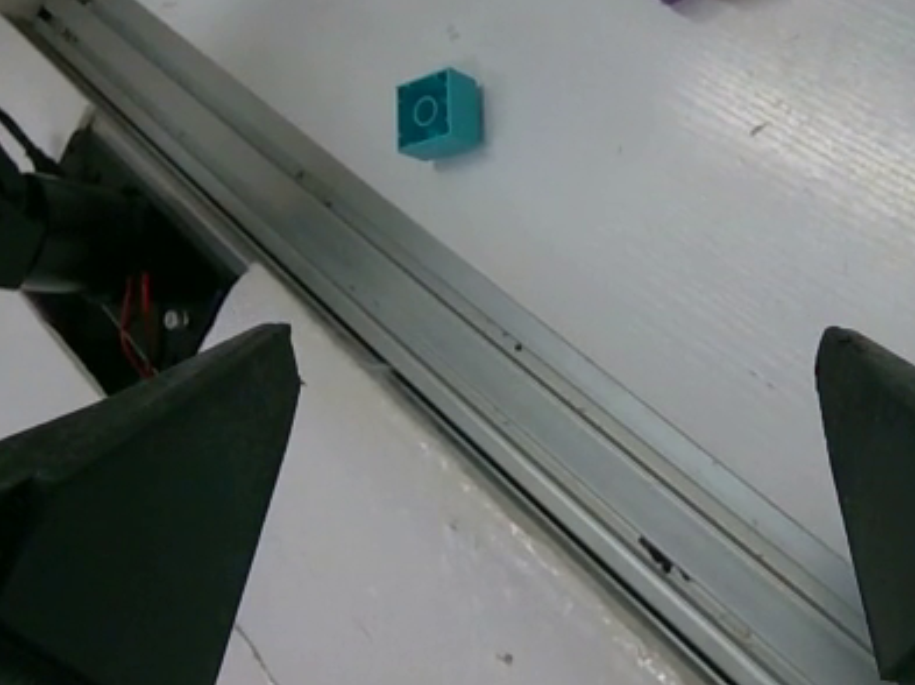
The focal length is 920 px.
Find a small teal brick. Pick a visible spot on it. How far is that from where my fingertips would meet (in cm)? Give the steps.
Where the fingertips would meet: pixel (552, 349), depth: about 14.9 cm
Small teal brick: pixel (441, 126), depth: about 39.8 cm
Ahead = object depth - fingertip depth = 39.8 - 14.9 = 24.9 cm
Right of the fingertips: about -5.8 cm
Down from the fingertips: about -6.4 cm
Total distance = sqrt(ahead^2 + right^2 + down^2) = sqrt(24.9^2 + (-5.8)^2 + (-6.4)^2) = 26.4 cm
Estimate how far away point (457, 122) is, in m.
0.391
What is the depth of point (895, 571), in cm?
11.2
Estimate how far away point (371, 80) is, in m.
0.451
